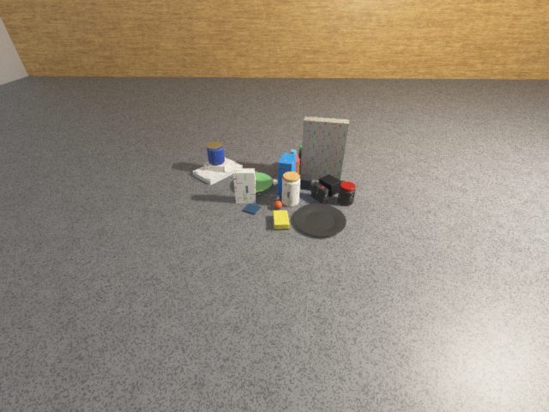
<question>By what amount is the box at pixel (x=219, y=167) deeper than the plate at pixel (x=320, y=220) (m)? Tell me briefly.</question>
<answer>Just about 0.29 m.</answer>
<question>In this image, which is closer: point (x=309, y=189) or point (x=312, y=232)? Tell me briefly.</question>
<answer>Closer: point (x=312, y=232)</answer>
<question>Q: distance between the box at pixel (x=219, y=167) and point (x=462, y=271) (m)? Tell me briefly.</question>
<answer>It comes to 1.19 m.</answer>
